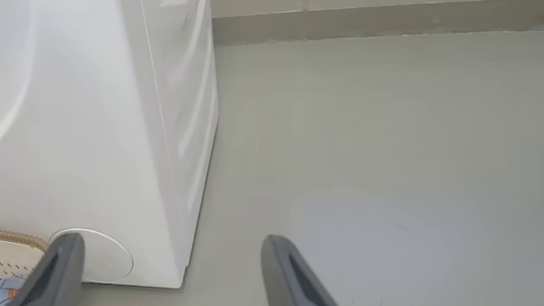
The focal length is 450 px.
### What is the true 3D distance from the low curb at <442, 0> to the spot at pixel <32, 143>?
1: 43.1 centimeters
2: 19.6 centimeters
3: 94.8 centimeters
3: 94.8 centimeters

### What is the true 3D distance from the spot at pixel <14, 198> to the spot at pixel <101, 255>?
1: 22.9 centimeters
2: 12.2 centimeters
2: 12.2 centimeters

### What is the true 3D distance from the spot at pixel <346, 43> to the spot at pixel <45, 213>?
1: 34.1 centimeters
2: 53.2 centimeters
3: 83.1 centimeters
4: 21.8 centimeters
3: 83.1 centimeters

### What is the true 3D distance from the spot at pixel <34, 240> to the spot at pixel <84, 202>?
1: 4.5 centimeters
2: 7.9 centimeters
2: 7.9 centimeters

### I wonder if the low curb at <442, 0> is further away from the camera than the spot at pixel <84, 202>.
1: Yes
2: No
1: Yes

